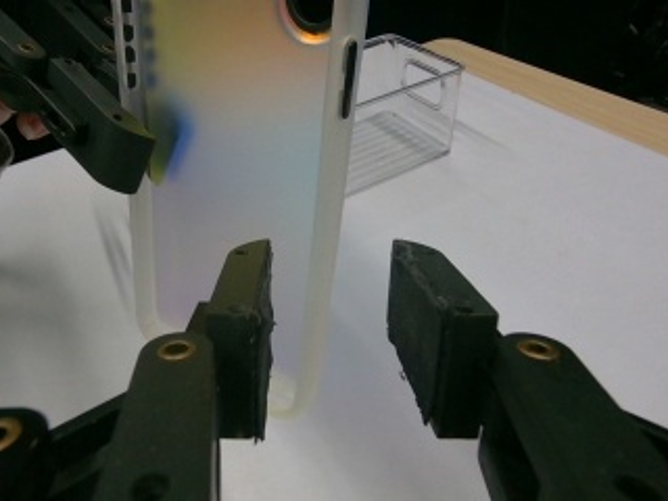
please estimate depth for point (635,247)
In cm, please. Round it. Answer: 30 centimetres
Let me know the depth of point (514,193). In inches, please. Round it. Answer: 14 inches
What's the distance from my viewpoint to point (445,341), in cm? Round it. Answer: 8 centimetres
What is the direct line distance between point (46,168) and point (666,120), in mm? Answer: 585 millimetres
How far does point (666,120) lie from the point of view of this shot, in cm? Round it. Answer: 44 centimetres
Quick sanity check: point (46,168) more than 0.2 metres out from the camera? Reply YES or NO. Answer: YES
